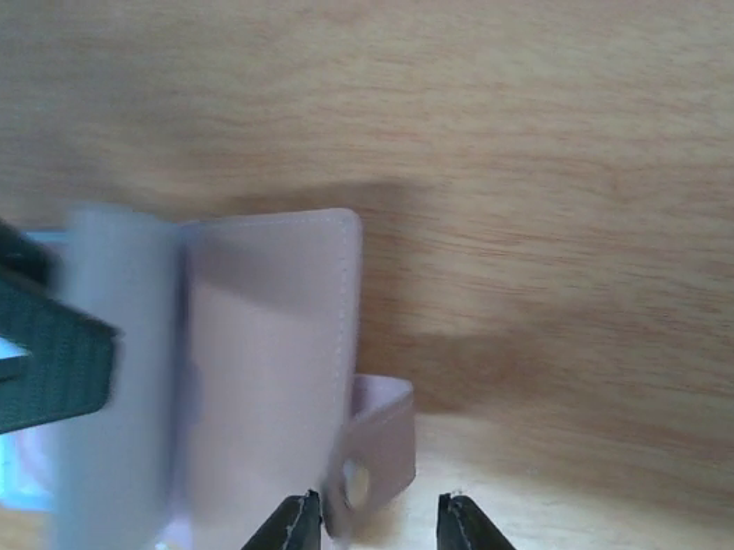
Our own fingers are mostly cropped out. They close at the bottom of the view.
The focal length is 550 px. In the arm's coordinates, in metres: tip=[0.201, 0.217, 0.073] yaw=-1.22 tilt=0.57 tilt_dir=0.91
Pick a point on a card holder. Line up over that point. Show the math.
Card holder: pixel (240, 411)
Spot straight below the gripper: (450, 455)
Error right in the image ≈ -0.053 m
Error up in the image ≈ 0.013 m
Image right, in the arm's axes = (cos(yaw), sin(yaw)) = (cos(-1.22), sin(-1.22)) = (0.344, -0.939)
Image up, in the arm's axes = (-sin(yaw), cos(yaw)) = (0.939, 0.344)
Move = error right × image right + error up × image up = -0.053 × (0.344, -0.939) + 0.013 × (0.939, 0.344) = (-0.006, 0.054) m
New position = tip + move = (0.201, 0.217) + (-0.006, 0.054) = (0.195, 0.271) m
Length of the move = √((-0.006)² + 0.054²) = 0.054 m
Lined up already (within 0.02 m)? 0.054 ≥ 0.02, so no
